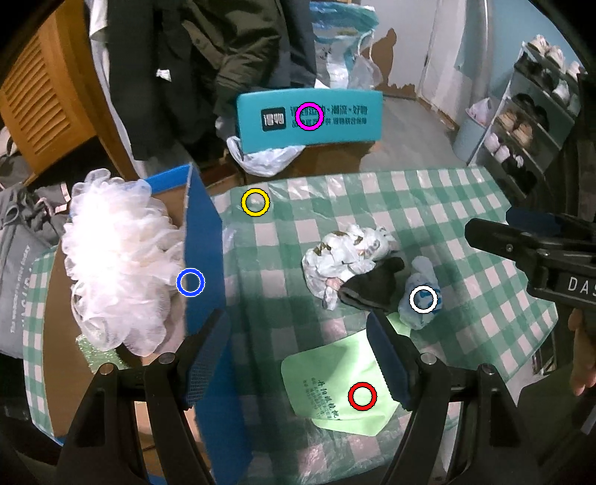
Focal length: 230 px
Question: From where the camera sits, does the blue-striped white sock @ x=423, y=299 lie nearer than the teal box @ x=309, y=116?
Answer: yes

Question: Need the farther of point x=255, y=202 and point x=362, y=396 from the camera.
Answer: point x=255, y=202

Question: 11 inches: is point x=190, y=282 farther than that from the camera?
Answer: no

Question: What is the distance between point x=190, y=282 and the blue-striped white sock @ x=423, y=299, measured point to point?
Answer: 9.1 inches

